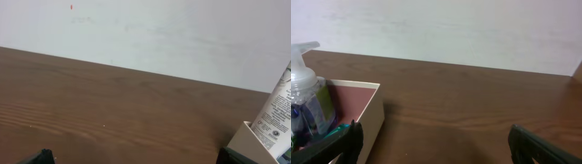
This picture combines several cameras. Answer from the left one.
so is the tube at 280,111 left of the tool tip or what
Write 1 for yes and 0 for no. 0
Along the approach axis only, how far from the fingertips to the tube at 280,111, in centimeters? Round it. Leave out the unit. 13
